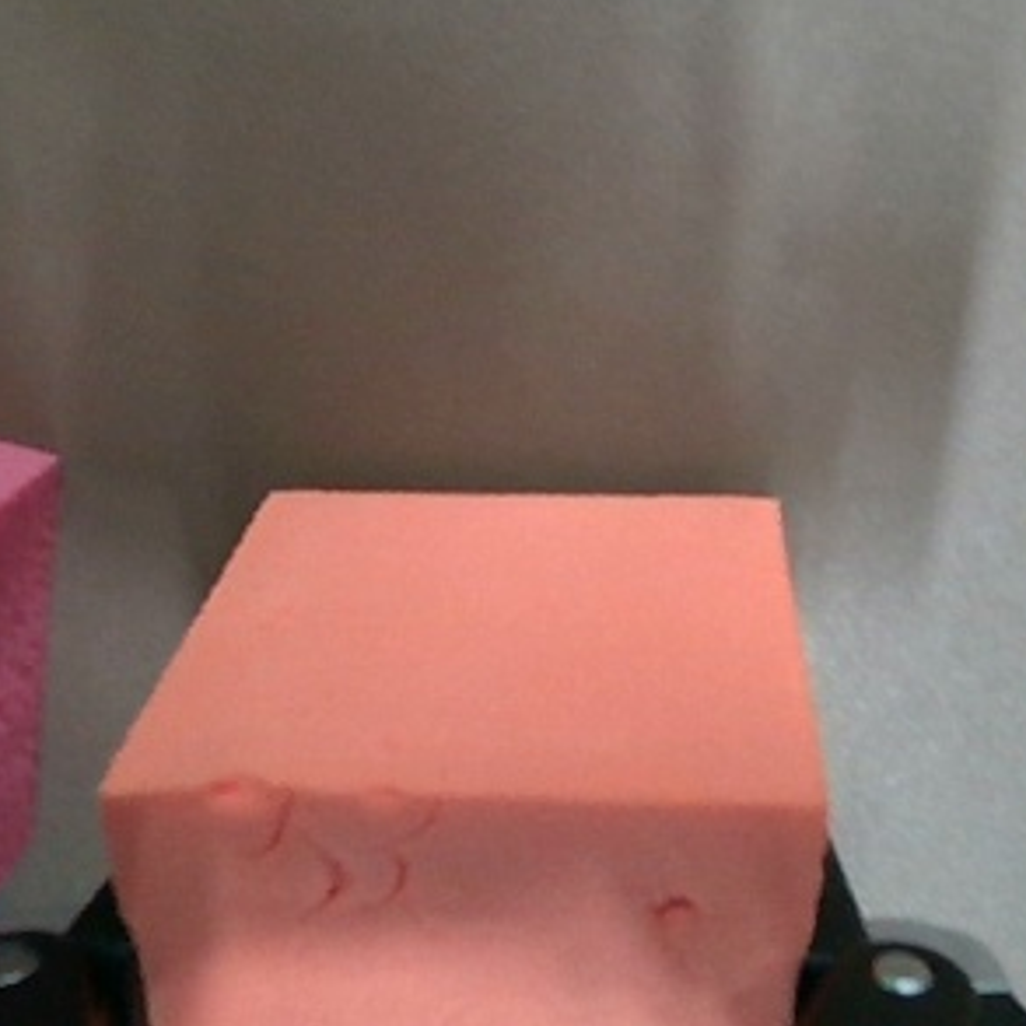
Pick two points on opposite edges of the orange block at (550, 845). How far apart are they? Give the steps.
Actual size ≈ 5.8 cm
Endpoints: (110, 845), (824, 845)
Apparent size = 824 - 110 = 714 px
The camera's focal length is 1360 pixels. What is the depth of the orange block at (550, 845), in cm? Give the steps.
Depth = focal length × actual size / apparent size = 1360 × 5.8 / 714 = 11.0 cm
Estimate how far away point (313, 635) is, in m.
0.130
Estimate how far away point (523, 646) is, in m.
0.127
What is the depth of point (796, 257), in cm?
16.0
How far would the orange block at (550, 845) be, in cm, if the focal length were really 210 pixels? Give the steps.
Depth = focal length × actual size / apparent size = 210 × 5.8 / 714 = 1.7 cm
